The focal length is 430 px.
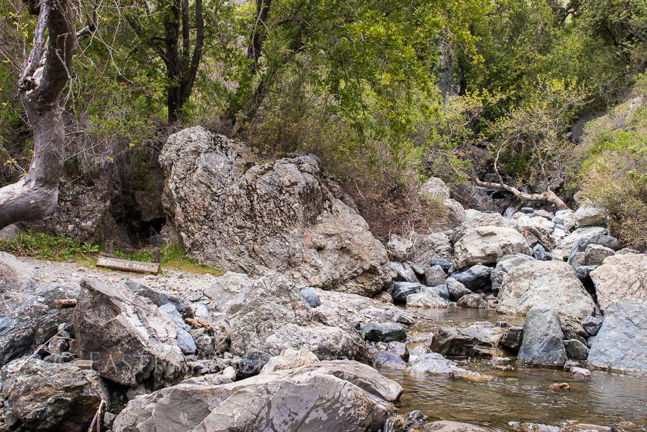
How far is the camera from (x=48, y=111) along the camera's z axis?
438 centimetres

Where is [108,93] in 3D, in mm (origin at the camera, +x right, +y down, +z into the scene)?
(-5406, -3073, 10875)

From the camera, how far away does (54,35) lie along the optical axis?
4035 millimetres

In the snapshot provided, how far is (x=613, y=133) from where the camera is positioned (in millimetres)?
16922

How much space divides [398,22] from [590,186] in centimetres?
889

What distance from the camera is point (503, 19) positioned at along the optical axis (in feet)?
90.3

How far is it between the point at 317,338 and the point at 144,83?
9.29m

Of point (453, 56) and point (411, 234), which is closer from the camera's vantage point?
point (411, 234)

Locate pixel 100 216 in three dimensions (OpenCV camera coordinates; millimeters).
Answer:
(-5404, 0, 10492)

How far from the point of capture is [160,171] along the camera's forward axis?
12.6 meters

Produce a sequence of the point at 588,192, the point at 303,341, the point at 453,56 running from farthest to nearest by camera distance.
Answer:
the point at 453,56
the point at 588,192
the point at 303,341

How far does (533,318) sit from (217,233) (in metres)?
6.75

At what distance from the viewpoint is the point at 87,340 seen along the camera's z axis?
4520 mm

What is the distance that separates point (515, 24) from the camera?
27.1 meters

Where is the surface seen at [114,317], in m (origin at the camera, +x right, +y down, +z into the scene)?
(-2.21, 1.07, 4.57)

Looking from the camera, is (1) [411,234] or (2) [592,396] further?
(1) [411,234]

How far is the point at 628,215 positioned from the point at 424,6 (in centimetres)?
791

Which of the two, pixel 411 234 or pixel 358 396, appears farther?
pixel 411 234

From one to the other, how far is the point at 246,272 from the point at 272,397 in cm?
633

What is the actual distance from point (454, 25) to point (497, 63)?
2010 centimetres

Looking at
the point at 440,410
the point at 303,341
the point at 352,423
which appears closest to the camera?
the point at 352,423

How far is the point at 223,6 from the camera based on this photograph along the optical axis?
1229 centimetres

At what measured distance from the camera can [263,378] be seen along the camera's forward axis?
3.96 metres
